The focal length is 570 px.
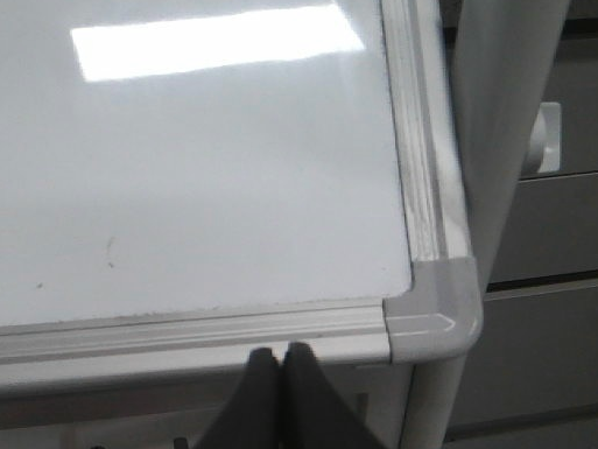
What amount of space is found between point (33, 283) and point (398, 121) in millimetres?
131

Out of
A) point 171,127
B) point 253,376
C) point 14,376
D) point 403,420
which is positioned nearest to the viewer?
point 253,376

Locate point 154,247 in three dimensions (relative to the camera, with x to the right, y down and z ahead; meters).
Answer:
(-0.047, 0.008, 0.183)

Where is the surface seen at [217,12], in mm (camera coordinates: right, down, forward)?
(-29, -75, 204)

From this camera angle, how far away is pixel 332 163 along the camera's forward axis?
0.20 m

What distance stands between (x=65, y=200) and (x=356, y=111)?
102 mm

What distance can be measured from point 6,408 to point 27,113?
0.10m

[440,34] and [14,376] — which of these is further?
[440,34]

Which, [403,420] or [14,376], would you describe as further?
[403,420]

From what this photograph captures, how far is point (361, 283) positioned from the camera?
0.616ft

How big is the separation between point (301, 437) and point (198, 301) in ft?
0.34

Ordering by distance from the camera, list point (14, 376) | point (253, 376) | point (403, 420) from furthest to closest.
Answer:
point (403, 420) > point (14, 376) > point (253, 376)

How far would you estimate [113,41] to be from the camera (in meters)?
0.20

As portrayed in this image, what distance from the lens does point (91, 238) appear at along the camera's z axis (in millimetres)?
181

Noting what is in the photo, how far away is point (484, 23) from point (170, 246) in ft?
0.39

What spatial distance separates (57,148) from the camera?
18.6cm

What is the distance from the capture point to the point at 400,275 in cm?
19.0

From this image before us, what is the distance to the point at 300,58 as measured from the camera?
204mm

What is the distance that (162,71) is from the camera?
0.20 m

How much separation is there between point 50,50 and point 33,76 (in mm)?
11

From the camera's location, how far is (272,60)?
203 millimetres

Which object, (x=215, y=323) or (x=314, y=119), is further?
(x=314, y=119)

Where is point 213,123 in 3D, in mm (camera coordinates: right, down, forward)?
(-29, -35, 195)
